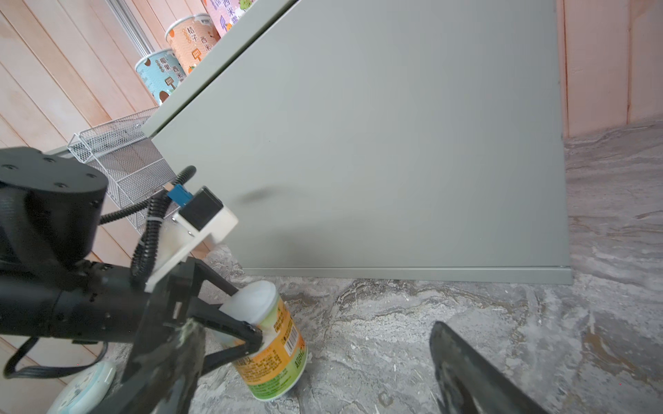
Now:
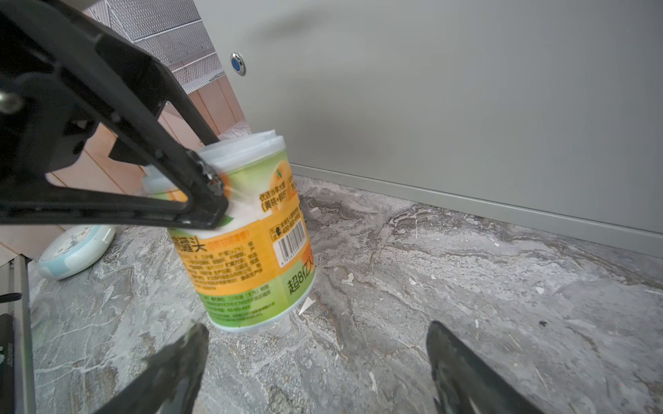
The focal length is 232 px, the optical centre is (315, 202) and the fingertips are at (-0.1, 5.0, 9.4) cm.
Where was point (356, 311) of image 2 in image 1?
[314, 384]
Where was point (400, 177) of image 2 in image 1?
[339, 263]
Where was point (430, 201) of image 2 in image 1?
[364, 275]
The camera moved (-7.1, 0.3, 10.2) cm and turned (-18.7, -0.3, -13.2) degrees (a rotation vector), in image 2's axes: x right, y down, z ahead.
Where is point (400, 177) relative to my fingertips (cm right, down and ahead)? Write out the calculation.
Same point in image 1: (339, 263)
Lens distortion: small
Corrected for the turn = (339, 263) rotated by (18.7, 0.3, 13.2) degrees = (334, 190)
Shift in x = 334 - 400 = -66 px
Pixels from centre = 334 - 315 = 19 px
Depth = (focal length * move right - pixels from centre * move ahead) / shift = (232 * (-7.1) - 19 * 10.2) / (-66) = (-1647.2 - 193.8) / (-66) = -1841 / (-66) = 27.9 cm
Right of the camera: about 10.3 cm
Down from the camera: about -2.8 cm
From the fingertips = (right, down, depth) - fingertips = (10.3, -2.8, 27.9) - (-0.1, 5.0, 9.4) = (10.4, -7.8, 18.5) cm
Between the fingers? no
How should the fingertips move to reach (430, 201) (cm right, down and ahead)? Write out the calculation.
Same point in image 1: (364, 275)
Lens distortion: small
Corrected for the turn = (364, 275) rotated by (18.7, 0.3, 13.2) degrees = (354, 206)
Shift in x = 354 - 430 = -76 px
Pixels from centre = 354 - 315 = 39 px
Depth = (focal length * move right - pixels from centre * move ahead) / shift = (232 * (-7.1) - 39 * 10.2) / (-76) = (-1647.2 - 397.8) / (-76) = -2045 / (-76) = 26.9 cm
Right of the camera = (x - centre x) * depth / focal length = (430 - 315) * 26.9 / 232 = 13.3 cm
Down from the camera = (y - centre y) * depth / focal length = (201 - 202) * 26.9 / 232 = -0.1 cm
From the fingertips = (right, down, depth) - fingertips = (13.3, -0.1, 26.9) - (-0.1, 5.0, 9.4) = (13.4, -5.1, 17.5) cm
Between the fingers? no
